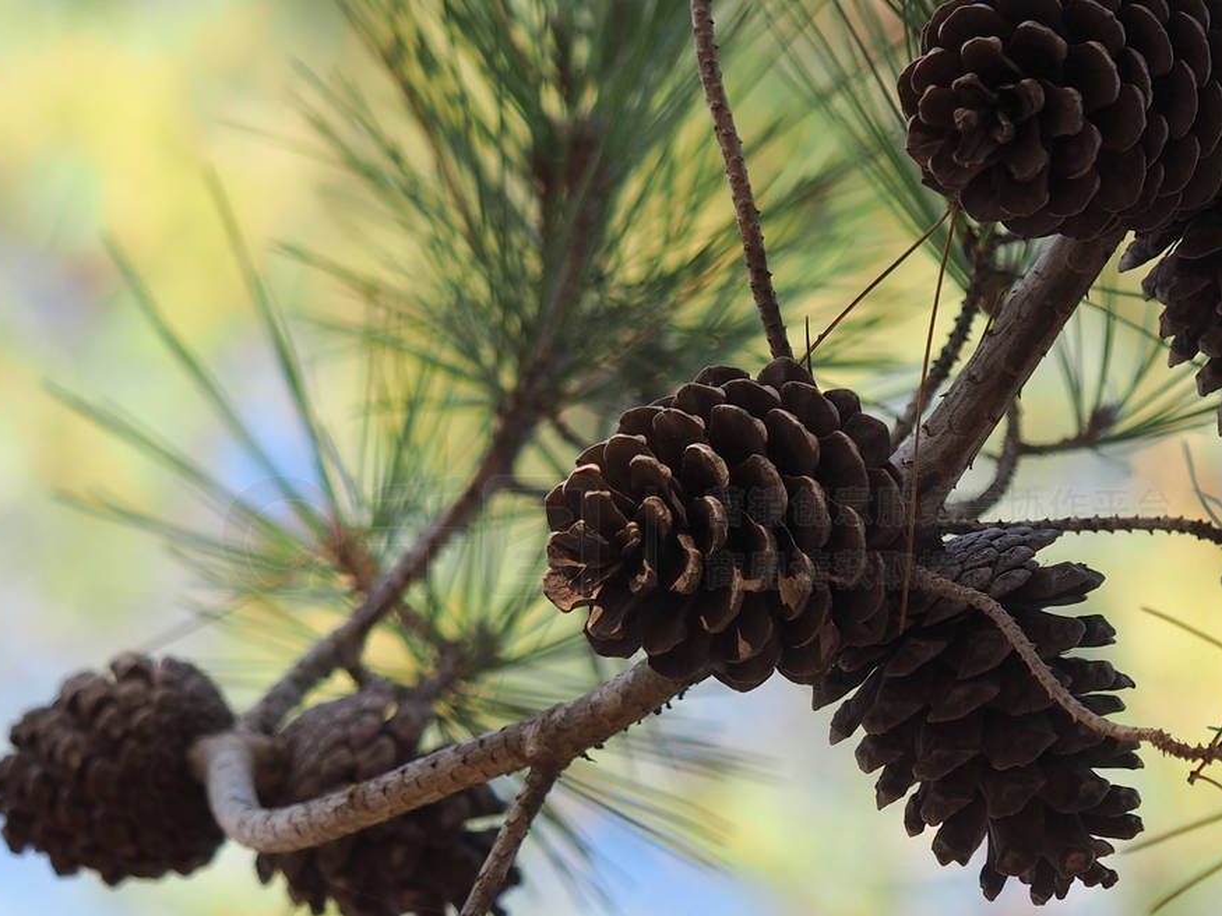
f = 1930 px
From this photo, how wide is the pine cone located at (996,721) in cm? Answer in JSON. Answer: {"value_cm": 5.3}
